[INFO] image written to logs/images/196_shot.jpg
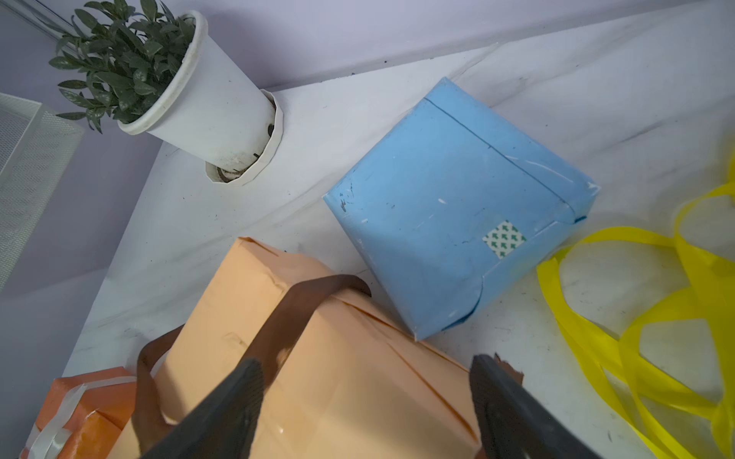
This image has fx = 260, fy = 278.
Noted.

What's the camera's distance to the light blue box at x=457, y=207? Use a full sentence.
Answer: The camera depth at the light blue box at x=457, y=207 is 17.1cm.
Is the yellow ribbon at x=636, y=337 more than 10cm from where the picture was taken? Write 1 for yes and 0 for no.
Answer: 1
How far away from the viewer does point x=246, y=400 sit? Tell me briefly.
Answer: The camera depth at point x=246, y=400 is 8.5cm.
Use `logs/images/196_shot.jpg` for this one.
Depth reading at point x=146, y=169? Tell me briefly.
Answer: In camera coordinates, point x=146, y=169 has a depth of 59.3cm.
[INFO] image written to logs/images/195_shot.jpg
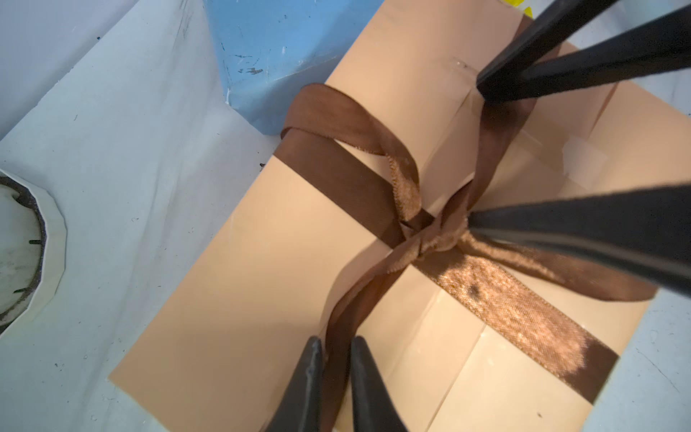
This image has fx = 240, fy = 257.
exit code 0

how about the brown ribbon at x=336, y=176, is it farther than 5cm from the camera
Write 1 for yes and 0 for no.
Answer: 1
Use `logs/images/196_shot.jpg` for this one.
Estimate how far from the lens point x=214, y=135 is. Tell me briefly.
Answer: From the lens, point x=214, y=135 is about 34.5cm away.
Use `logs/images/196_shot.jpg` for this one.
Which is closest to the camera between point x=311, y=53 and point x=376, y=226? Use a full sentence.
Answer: Checking point x=311, y=53 against point x=376, y=226, the one with less depth is point x=376, y=226.
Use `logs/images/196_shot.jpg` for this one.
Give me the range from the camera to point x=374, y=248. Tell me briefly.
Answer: Point x=374, y=248 sits 19.0cm from the camera.
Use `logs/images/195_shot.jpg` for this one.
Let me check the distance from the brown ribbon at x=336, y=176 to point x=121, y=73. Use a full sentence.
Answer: The real-world distance between the brown ribbon at x=336, y=176 and point x=121, y=73 is approximately 32.1cm.
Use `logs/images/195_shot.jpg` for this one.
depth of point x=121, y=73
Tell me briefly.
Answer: Point x=121, y=73 is at a depth of 26.8cm.
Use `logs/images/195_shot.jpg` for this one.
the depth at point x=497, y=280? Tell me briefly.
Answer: Measured from the camera, point x=497, y=280 is 9.7cm away.
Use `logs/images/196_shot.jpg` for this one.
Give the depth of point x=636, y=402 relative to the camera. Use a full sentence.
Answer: The distance between the camera and point x=636, y=402 comes out to 16.0cm.
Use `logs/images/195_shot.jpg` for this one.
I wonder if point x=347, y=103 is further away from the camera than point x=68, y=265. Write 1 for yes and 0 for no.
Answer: 0
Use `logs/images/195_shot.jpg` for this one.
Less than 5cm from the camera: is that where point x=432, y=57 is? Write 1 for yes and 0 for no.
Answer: 0
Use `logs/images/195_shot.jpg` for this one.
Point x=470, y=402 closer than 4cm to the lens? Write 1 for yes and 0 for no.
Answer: 0
